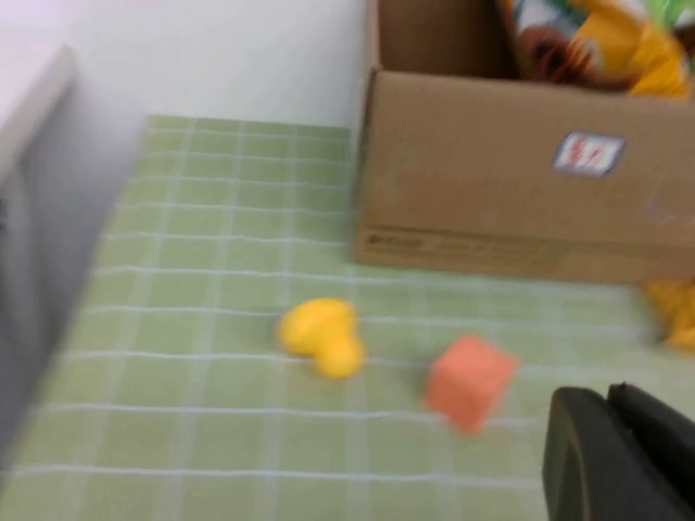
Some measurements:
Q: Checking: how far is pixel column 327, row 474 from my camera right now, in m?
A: 0.353 m
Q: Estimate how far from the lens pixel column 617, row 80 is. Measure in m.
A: 0.383 m
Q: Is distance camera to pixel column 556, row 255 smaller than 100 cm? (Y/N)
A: Y
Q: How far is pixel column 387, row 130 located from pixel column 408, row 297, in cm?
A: 12.4 cm
